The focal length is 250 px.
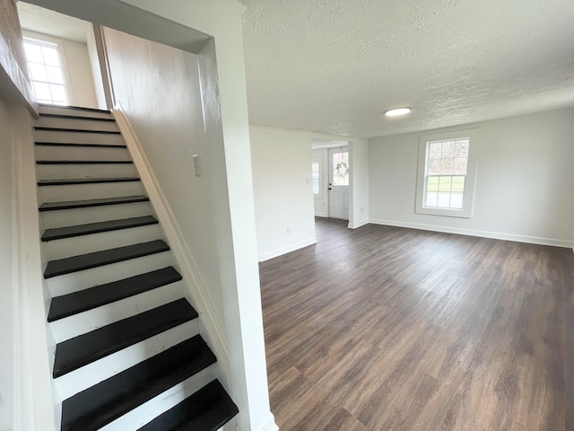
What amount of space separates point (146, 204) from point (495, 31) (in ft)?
8.55

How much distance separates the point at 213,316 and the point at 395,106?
2935 millimetres

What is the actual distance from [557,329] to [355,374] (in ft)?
6.07

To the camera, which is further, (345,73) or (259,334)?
(345,73)

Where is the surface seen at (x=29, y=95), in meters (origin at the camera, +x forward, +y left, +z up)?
(2.00, 2.11, 0.98)

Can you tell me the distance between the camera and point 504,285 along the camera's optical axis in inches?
111

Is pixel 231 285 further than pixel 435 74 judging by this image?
No

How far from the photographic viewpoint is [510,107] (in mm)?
3281

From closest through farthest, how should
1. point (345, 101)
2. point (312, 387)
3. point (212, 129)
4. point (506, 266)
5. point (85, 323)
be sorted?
point (212, 129)
point (85, 323)
point (312, 387)
point (345, 101)
point (506, 266)

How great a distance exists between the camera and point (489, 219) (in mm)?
4531

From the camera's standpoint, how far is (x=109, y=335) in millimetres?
1312

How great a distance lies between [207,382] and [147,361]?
36cm

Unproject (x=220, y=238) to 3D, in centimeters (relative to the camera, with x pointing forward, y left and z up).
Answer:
(118, 32, -11)

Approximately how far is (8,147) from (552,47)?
345 cm

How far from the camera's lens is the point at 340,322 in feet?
7.47

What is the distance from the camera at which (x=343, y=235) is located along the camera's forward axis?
5.21m

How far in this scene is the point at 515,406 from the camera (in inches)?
56.8

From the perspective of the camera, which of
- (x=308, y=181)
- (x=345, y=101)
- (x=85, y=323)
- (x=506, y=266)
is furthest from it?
(x=308, y=181)

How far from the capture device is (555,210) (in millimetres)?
3861

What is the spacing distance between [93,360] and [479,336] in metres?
2.68

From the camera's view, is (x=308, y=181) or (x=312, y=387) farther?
(x=308, y=181)

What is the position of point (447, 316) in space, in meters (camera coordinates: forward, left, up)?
(2.30, -1.51, -0.95)

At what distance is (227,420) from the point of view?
1.25 metres
